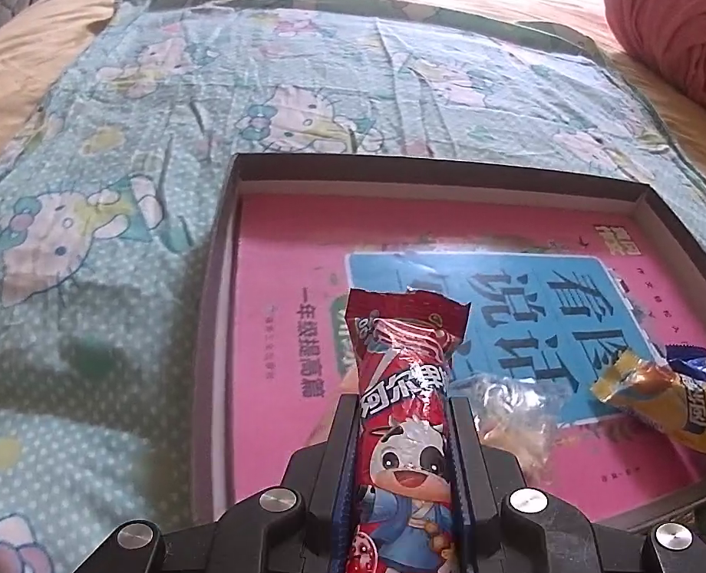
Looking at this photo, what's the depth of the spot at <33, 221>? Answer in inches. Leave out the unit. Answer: 9.0
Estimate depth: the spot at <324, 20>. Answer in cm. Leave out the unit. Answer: 49.3
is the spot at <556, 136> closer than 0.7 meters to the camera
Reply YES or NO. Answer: YES
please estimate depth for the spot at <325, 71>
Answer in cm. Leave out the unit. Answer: 40.5
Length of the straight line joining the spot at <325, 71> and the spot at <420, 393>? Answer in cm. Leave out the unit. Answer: 37.3
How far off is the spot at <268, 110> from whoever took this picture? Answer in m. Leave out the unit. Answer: 0.347
